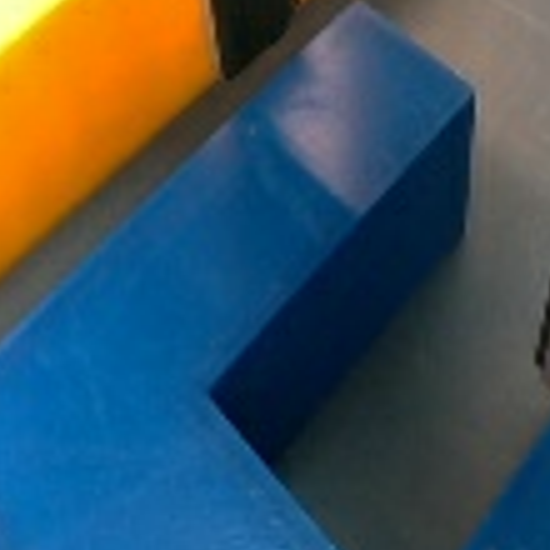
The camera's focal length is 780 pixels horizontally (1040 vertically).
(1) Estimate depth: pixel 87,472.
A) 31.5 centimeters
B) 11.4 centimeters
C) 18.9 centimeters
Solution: B) 11.4 centimeters
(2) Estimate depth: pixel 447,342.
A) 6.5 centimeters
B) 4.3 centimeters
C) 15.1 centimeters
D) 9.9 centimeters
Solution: C) 15.1 centimeters
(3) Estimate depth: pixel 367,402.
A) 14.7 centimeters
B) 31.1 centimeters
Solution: A) 14.7 centimeters
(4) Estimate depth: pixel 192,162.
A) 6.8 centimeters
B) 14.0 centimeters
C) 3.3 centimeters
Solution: B) 14.0 centimeters
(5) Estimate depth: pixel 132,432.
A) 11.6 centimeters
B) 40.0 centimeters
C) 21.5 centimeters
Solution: A) 11.6 centimeters
